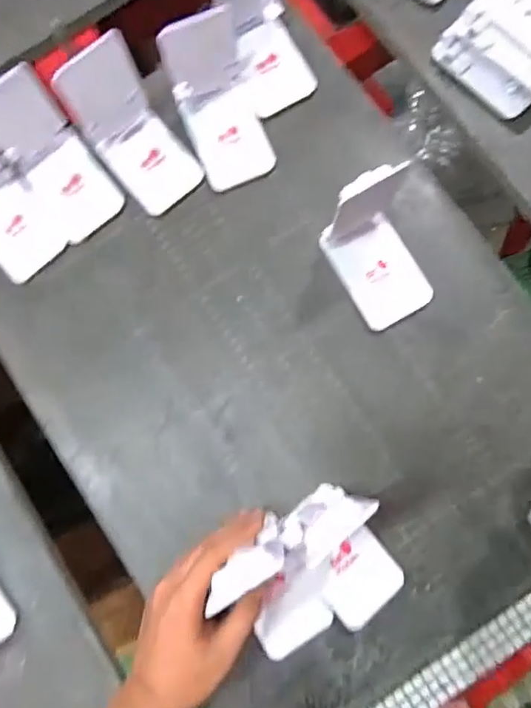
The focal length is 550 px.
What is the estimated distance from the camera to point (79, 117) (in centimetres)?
49.2

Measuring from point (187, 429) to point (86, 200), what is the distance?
0.250 m

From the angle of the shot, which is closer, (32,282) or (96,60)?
(96,60)

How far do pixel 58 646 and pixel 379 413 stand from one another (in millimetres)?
352

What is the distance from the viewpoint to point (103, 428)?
1.682 feet

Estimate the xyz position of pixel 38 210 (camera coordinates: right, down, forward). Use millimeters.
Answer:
(-227, -144, 547)

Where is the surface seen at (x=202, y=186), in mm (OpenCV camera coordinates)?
(-63, -166, 544)

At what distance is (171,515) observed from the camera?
19.27 inches

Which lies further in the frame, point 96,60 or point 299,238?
point 299,238

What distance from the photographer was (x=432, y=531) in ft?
1.589

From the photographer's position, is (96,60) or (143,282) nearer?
(96,60)

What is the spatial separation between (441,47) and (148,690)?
2.029 feet

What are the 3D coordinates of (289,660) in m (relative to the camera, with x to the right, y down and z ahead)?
(0.021, 0.264, 0.467)

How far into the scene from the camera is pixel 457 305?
1.688ft

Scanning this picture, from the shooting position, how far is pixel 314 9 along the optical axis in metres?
0.685

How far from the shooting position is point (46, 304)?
0.534m

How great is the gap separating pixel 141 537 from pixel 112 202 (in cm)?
32.3

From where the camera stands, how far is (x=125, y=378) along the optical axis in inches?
20.51

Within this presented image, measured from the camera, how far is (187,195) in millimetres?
542

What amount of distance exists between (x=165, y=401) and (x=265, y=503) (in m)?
0.133

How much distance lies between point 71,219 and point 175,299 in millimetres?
135
